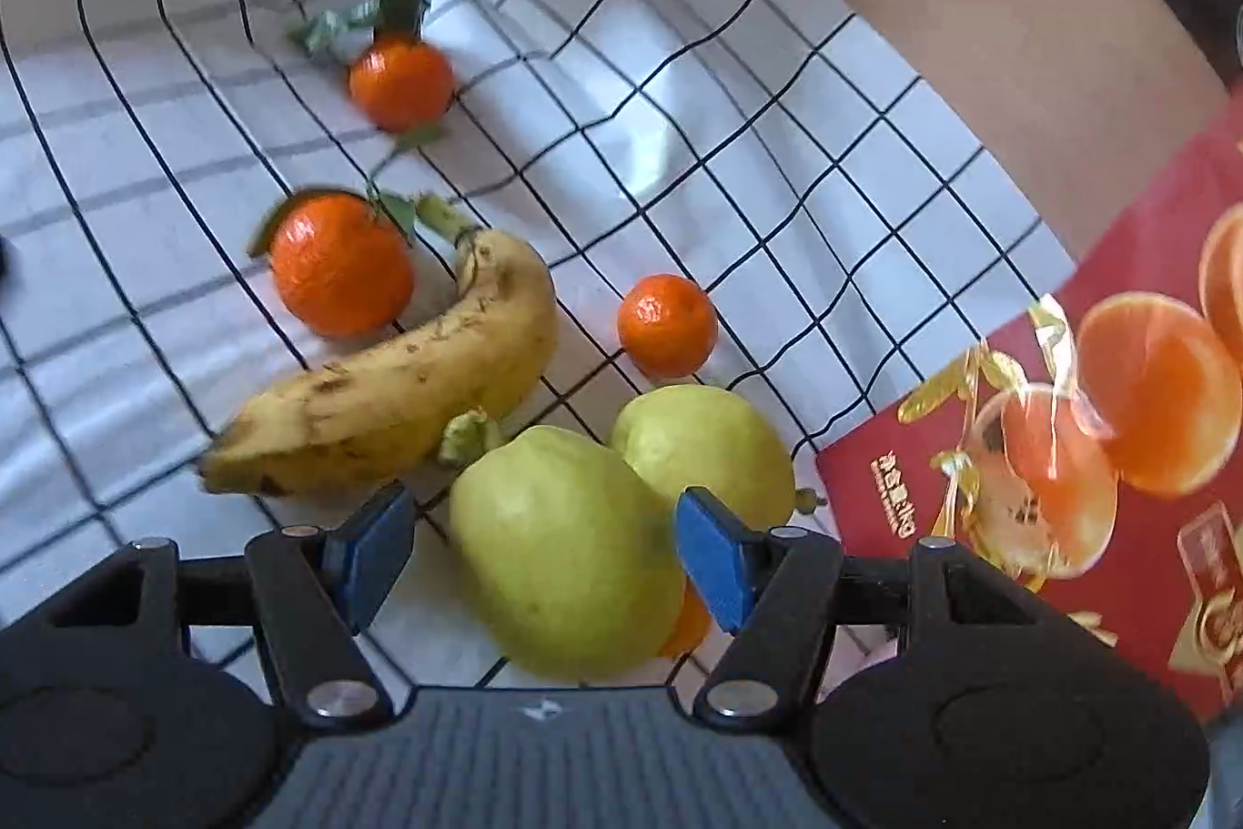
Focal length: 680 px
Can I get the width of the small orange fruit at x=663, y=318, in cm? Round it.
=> The small orange fruit at x=663, y=318: about 4 cm.
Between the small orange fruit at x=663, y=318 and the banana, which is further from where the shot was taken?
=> The small orange fruit is the farther one.
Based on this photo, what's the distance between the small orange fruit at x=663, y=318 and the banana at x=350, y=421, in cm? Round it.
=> My estimate is 14 cm.
